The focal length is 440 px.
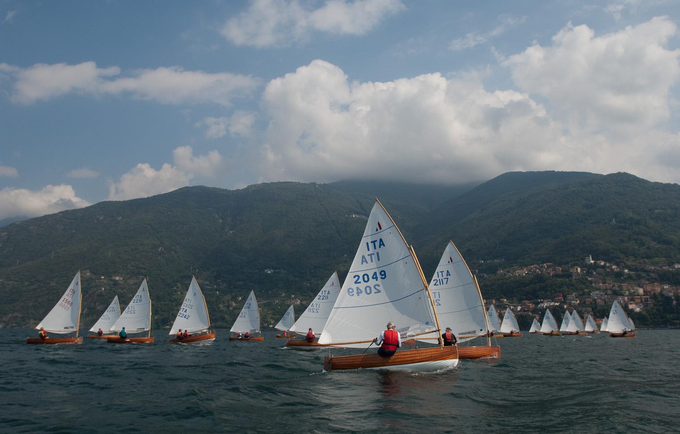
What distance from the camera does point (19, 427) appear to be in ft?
33.3

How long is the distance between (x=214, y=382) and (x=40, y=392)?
230 inches

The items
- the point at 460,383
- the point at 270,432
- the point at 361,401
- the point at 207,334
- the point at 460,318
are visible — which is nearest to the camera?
the point at 270,432

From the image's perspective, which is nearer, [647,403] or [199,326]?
[647,403]

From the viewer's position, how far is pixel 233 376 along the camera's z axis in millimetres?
19281

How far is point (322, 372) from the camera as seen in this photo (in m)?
19.9

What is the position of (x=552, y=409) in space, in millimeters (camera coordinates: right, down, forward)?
(5917, 5362, 12312)

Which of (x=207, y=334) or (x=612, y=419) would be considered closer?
(x=612, y=419)

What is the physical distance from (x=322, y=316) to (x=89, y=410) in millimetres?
33384

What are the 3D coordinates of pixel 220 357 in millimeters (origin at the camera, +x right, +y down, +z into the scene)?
(-8188, 9653, 30453)

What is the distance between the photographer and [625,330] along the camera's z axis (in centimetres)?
7031

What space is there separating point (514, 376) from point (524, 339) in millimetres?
51464

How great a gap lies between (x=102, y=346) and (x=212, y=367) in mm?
21862

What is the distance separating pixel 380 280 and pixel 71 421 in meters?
12.2

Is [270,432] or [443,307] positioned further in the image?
[443,307]

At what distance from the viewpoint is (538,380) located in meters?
18.6

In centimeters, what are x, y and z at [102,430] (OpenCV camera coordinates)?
(-536, 481, 998)

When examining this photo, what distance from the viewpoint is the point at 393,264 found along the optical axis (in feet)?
63.4

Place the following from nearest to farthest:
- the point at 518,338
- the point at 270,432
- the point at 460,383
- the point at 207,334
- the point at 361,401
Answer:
1. the point at 270,432
2. the point at 361,401
3. the point at 460,383
4. the point at 207,334
5. the point at 518,338

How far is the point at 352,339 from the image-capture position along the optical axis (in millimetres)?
19469

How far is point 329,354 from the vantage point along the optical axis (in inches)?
797

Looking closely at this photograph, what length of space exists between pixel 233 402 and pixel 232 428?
10.5 ft

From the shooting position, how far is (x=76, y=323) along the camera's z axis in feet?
139
